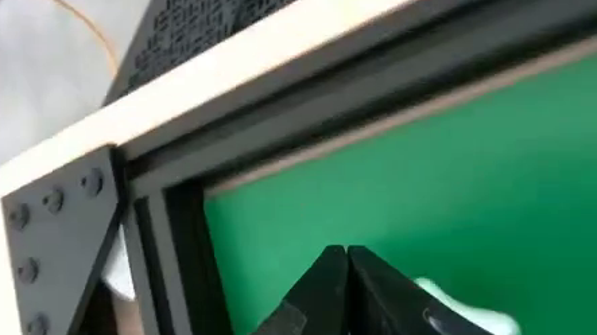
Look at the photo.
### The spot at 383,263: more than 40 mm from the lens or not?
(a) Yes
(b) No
a

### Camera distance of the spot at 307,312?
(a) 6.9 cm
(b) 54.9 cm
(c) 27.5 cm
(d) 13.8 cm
a

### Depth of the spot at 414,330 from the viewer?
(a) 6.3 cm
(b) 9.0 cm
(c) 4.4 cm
a

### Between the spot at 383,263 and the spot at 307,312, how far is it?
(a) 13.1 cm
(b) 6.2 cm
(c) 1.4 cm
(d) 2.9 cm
d

